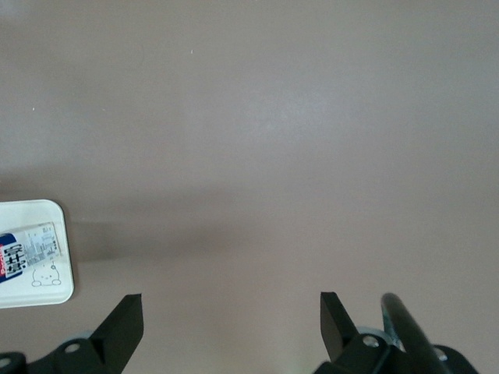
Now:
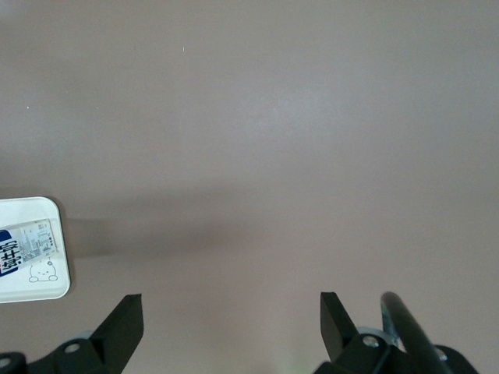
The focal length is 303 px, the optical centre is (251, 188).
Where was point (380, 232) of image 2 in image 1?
[387, 237]
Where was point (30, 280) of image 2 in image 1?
[33, 284]
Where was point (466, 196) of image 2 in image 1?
[474, 201]
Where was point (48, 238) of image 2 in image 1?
[52, 241]
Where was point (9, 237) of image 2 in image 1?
[14, 240]
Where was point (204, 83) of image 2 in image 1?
[212, 86]
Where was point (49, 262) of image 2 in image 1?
[52, 267]
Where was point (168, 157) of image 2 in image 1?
[174, 160]
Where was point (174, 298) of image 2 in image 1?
[179, 302]
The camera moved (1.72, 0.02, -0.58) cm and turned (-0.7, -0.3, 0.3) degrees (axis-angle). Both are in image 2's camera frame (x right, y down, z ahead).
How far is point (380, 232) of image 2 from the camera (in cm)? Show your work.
Match in image 1: (387, 237)
Lens distortion: small
With the camera's turn undone = (387, 237) rotated by (0.7, 0.3, -0.3) degrees = (389, 233)
Shift in x = 389 - 380 = 9 px, too small to triangulate
Depth ≈ 63.6 cm
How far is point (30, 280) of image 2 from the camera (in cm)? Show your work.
Match in image 1: (33, 284)
Lens distortion: small
With the camera's turn undone = (33, 284) rotated by (0.7, 0.3, -0.3) degrees = (37, 281)
Shift in x = 37 - 30 = 7 px, too small to triangulate
Depth ≈ 62.7 cm
